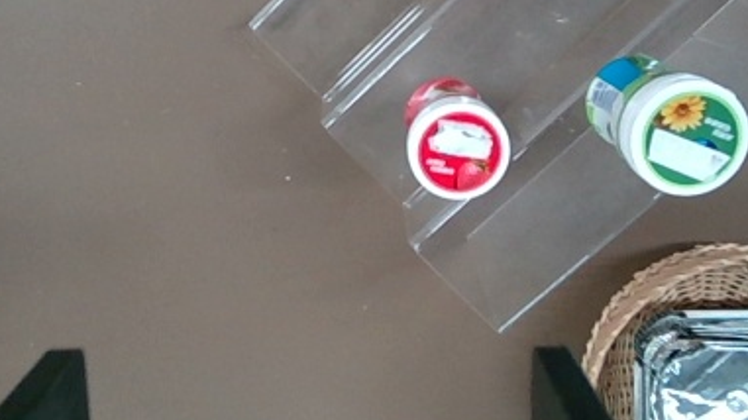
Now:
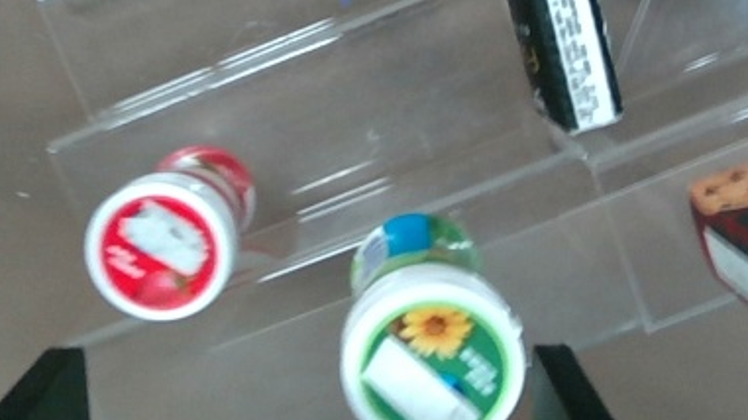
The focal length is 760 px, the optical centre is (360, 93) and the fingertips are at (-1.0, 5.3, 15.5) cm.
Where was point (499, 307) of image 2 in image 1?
[716, 84]
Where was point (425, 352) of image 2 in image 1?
[681, 129]
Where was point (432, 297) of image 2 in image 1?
[673, 94]
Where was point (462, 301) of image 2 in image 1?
[693, 88]
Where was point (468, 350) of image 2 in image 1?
[708, 117]
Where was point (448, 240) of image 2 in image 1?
[646, 65]
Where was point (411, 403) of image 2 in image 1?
[685, 164]
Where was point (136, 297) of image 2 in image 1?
[456, 187]
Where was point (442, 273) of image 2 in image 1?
[670, 79]
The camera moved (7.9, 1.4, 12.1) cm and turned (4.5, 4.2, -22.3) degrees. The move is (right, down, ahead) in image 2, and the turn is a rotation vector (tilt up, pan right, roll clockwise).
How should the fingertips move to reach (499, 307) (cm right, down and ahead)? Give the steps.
In image 1: (716, 84)
Lens distortion: small
Without the rotation = (716, 84) rotated by (-4.5, -4.2, 22.3) degrees = (621, 264)
Disparity in x = 621 - 499 = 122 px
Pixels from centre = 621 - 360 = 261 px
Depth = (focal length * move right - pixels from centre * move ahead) / disparity = (760 * 7.9 - 261 * 12.1) / 122 = (6004 - 3158.1) / 122 = 2845.9 / 122 = 23.3 cm
Right of the camera = (x - centre x) * depth / focal length = (499 - 360) * 23.3 / 760 = 4.3 cm
Down from the camera = (y - centre y) * depth / focal length = (307 - 93) * 23.3 / 760 = 6.6 cm
Offset = (right, down, depth) - fingertips = (4.3, 6.6, 23.3) - (-1.0, 5.3, 15.5) = (5.3, 1.3, 7.8) cm
Would the fingertips close on that exact spot? no
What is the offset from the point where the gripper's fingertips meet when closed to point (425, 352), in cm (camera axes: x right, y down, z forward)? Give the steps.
In image 1: (681, 129)
Lens distortion: small
Without the rotation = (681, 129) rotated by (-4.5, -4.2, 22.3) degrees = (574, 293)
Disparity in x = 574 - 425 = 149 px
Pixels from centre = 574 - 360 = 214 px
Depth = (focal length * move right - pixels from centre * move ahead) / disparity = (760 * 7.9 - 214 * 12.1) / 149 = (6004 - 2589.4) / 149 = 3414.6 / 149 = 22.9 cm
Right of the camera = (x - centre x) * depth / focal length = (425 - 360) * 22.9 / 760 = 2.0 cm
Down from the camera = (y - centre y) * depth / focal length = (352 - 93) * 22.9 / 760 = 7.8 cm
Offset = (right, down, depth) - fingertips = (2.0, 7.8, 22.9) - (-1.0, 5.3, 15.5) = (3.0, 2.5, 7.4) cm
Would the fingertips close on that exact spot? no
